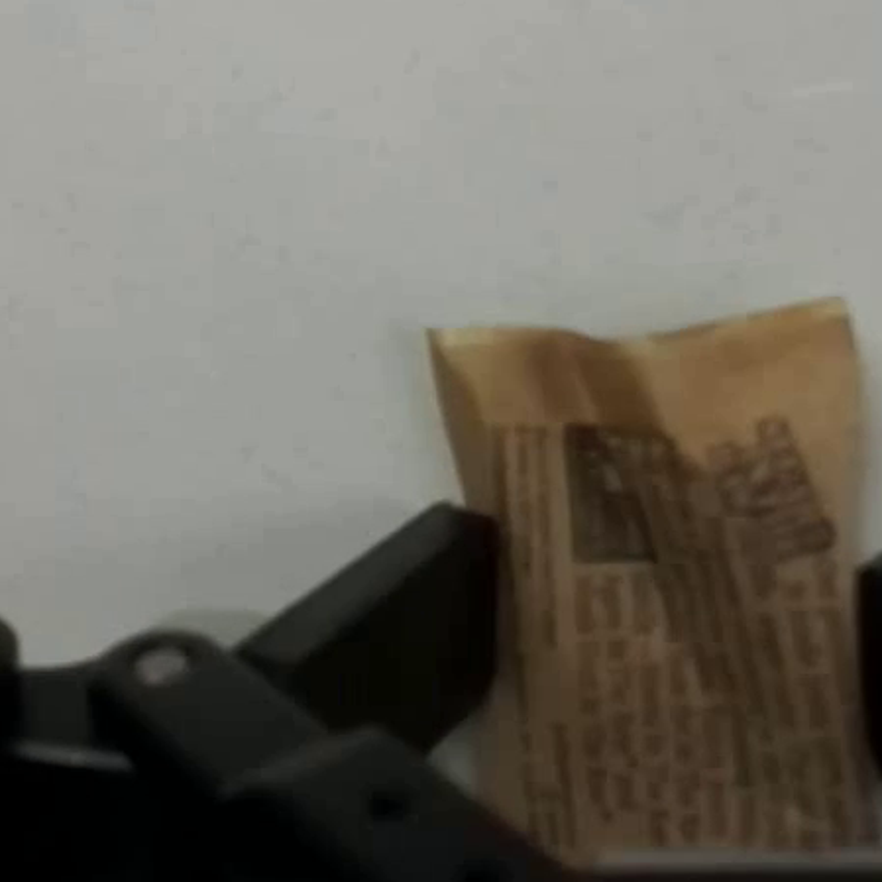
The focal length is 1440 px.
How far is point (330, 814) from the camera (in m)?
0.096
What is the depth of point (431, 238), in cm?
14.9
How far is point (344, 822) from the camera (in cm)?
9.5
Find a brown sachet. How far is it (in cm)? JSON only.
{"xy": [653, 448], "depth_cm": 14.2}
